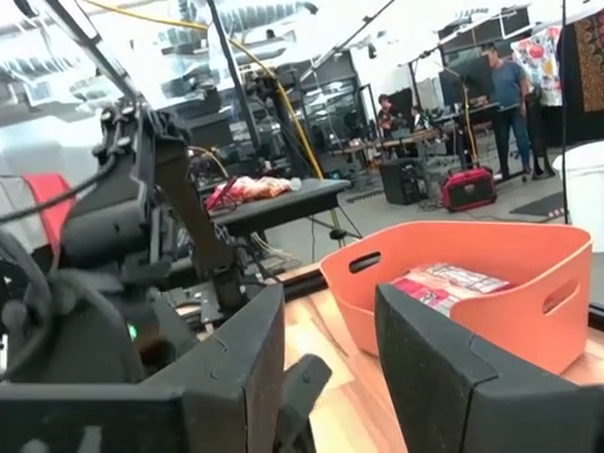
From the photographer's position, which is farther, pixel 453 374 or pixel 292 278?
pixel 292 278

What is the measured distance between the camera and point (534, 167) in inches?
170.47

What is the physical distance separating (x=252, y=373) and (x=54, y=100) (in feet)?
17.168

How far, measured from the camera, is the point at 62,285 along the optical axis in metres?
0.212

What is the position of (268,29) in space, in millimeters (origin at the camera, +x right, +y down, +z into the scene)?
(-388, -2290, 4737)

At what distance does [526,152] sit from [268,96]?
12.806ft

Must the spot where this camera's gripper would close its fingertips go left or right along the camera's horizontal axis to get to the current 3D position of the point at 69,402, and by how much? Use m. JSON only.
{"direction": "left", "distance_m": 0.029}

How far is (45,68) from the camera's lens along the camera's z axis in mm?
4243

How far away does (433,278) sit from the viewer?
552mm

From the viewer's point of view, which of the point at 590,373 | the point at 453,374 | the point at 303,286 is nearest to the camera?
the point at 453,374

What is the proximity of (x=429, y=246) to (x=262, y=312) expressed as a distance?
1.797ft

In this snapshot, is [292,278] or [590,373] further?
[292,278]

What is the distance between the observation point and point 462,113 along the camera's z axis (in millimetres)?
4109

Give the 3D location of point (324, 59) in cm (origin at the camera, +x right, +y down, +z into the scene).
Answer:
(26.5, -201.1, 492.9)

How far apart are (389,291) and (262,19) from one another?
5147 millimetres

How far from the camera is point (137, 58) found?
440.6 cm

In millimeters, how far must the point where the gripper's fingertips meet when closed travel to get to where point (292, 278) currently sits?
671

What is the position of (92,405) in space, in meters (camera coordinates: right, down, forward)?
(-0.018, 0.015, 0.034)

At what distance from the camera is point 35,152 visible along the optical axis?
4.356 metres

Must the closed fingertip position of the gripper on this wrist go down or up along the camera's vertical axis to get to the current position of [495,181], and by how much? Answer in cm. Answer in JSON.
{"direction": "up", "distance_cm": 48.5}

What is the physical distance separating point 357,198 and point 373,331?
16.019 ft

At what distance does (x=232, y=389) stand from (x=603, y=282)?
2.680 metres

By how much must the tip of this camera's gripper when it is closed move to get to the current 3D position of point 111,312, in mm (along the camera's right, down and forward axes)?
(-110, 27, 105)

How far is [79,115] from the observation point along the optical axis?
4459mm

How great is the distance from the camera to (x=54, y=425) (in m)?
0.035

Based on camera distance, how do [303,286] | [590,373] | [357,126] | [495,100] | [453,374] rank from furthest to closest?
[357,126] > [495,100] > [303,286] > [590,373] > [453,374]

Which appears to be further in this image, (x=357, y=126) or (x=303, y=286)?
(x=357, y=126)
